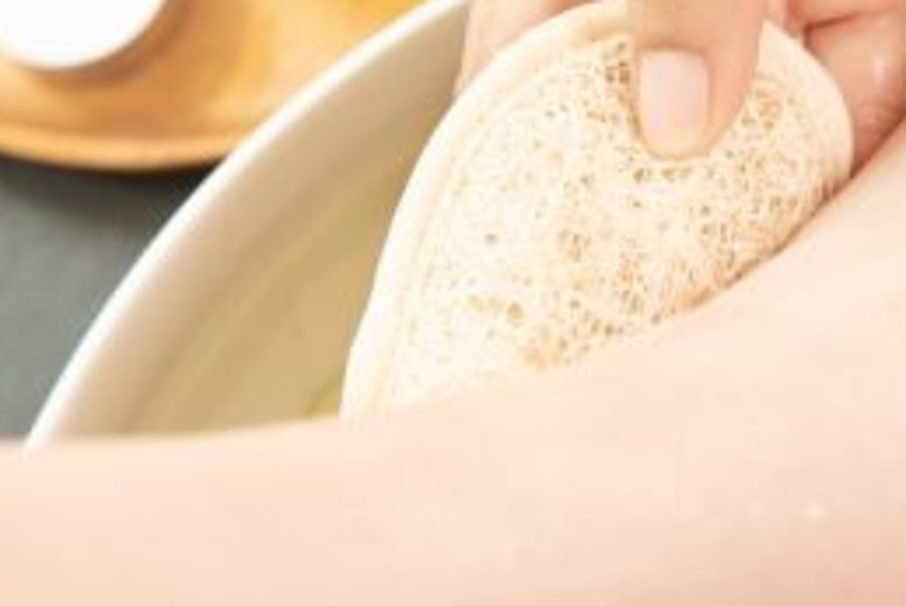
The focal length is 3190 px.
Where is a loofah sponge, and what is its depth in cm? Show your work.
Pixel: (582, 211)
Endpoints: (355, 341), (830, 82)
Size in pixels = √((830 − 355)² + (341 − 82)²) = 541 px
True size ≈ 9.1 cm
Distance from the camera = focal length × true size ÷ size in pixels = 3190 × 9.1 ÷ 541 = 53.7 cm
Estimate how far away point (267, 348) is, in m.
0.616
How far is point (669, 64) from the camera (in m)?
0.525
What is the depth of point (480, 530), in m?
0.458
